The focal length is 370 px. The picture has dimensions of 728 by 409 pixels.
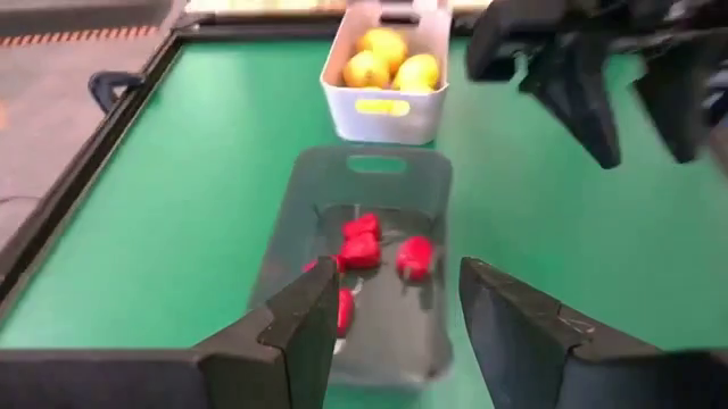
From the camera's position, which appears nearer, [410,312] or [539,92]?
[539,92]

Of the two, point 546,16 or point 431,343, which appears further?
point 431,343

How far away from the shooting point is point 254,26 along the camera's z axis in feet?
2.027

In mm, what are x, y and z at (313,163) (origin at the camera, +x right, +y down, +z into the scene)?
(-50, -41, 341)

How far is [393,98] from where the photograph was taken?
383 mm

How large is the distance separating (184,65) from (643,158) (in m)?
0.651

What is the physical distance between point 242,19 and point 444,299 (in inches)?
22.94

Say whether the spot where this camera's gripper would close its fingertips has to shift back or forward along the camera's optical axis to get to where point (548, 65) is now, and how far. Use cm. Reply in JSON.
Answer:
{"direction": "forward", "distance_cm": 11.0}

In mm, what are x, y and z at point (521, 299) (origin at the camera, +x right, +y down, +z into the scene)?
(32, 19, 76)

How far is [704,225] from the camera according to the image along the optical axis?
361mm

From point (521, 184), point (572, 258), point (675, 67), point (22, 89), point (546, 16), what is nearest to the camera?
point (546, 16)

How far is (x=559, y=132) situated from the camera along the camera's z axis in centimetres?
45.0

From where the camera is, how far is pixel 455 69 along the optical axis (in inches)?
21.11

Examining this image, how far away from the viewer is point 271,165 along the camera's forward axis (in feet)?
1.459

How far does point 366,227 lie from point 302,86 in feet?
0.936

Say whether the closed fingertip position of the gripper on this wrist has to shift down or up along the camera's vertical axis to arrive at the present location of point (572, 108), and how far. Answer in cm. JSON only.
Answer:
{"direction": "up", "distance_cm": 8.0}

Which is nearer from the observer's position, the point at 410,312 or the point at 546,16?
the point at 546,16

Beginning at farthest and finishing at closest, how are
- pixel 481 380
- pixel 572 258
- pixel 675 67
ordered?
pixel 572 258
pixel 481 380
pixel 675 67

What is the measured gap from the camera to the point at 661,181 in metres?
0.397

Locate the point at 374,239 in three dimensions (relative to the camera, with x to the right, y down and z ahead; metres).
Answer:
(0.007, 0.029, 0.341)

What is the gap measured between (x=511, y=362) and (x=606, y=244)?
345mm

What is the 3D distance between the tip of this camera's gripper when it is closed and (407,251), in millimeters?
228

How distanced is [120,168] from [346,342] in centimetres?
36.3

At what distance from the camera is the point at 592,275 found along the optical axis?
1.105 feet

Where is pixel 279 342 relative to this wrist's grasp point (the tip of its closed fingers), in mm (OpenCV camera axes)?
(-24, 3, -50)

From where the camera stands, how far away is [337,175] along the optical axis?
1.172 ft

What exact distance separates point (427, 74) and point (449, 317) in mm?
285
